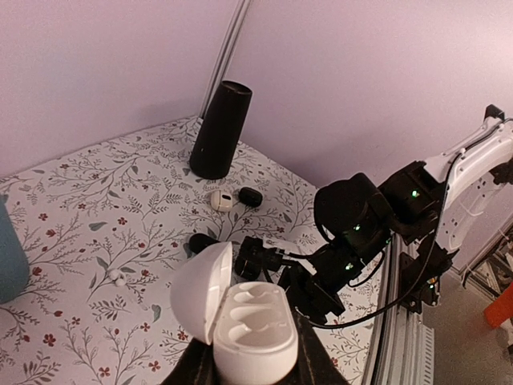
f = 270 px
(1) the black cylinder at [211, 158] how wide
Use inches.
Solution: roughly 3.2 in
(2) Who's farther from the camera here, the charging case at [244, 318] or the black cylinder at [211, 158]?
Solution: the black cylinder
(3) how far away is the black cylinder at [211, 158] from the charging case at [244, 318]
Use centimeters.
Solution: roughly 53.0 cm
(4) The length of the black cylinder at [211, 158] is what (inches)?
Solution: roughly 8.7 in
